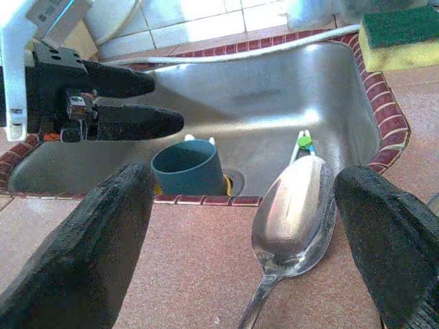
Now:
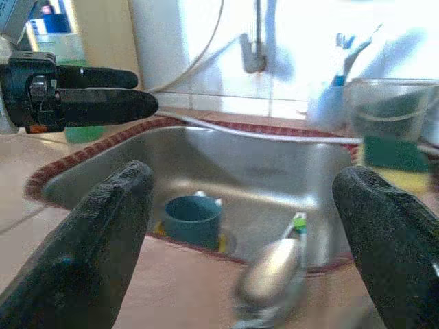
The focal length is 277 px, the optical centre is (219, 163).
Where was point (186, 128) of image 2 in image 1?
[156, 71]
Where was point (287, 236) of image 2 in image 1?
[294, 159]
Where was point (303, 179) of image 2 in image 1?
[299, 92]
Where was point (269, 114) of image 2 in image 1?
[244, 28]
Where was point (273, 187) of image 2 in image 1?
[267, 111]
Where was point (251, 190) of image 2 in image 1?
[244, 121]
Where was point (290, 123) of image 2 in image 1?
[271, 31]
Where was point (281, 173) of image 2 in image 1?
[273, 92]
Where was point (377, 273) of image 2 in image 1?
on the gripper
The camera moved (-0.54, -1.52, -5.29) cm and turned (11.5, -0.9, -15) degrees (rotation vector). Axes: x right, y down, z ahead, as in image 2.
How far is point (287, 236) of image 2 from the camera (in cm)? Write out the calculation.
Same point in image 1: (294, 159)
Lens distortion: small
Without the rotation = (294, 159) rotated by (-11.5, 0.9, 15) degrees = (292, 236)
Parallax in x = 292 - 287 = 5 px, too small to triangulate
Depth ≈ 46.2 cm
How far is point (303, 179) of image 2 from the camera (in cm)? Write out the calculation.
Same point in image 1: (299, 92)
Lens distortion: small
Without the rotation = (299, 92) rotated by (-11.5, 0.9, 15) degrees = (310, 171)
Parallax in y = 171 - 179 = -8 px, too small to triangulate
Depth ≈ 50.5 cm
